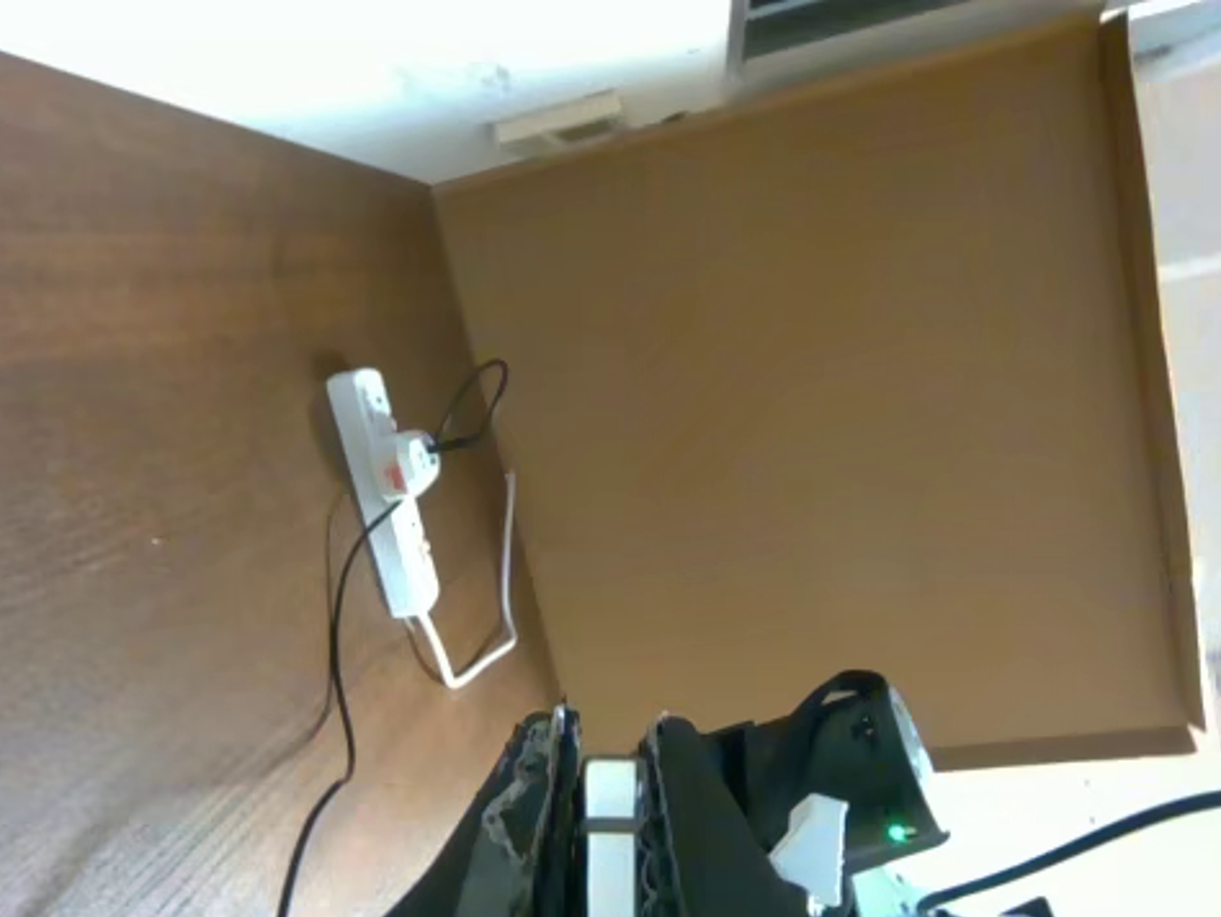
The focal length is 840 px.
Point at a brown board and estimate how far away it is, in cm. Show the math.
Pixel: (810, 294)
Edges: (511, 466), (1165, 378)
Span in the image = sqrt((1165 - 511)**2 + (466 - 378)**2) = 660 px
Physical span ~ 77.1 cm
Distance from the camera = focal length * physical span / span in the image = 840 * 77.1 / 660 = 98.1 cm
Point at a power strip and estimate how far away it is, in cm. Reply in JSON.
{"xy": [356, 395], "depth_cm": 65.7}
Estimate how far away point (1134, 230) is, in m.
0.904
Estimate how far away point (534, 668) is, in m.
1.048
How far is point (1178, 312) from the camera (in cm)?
238.5
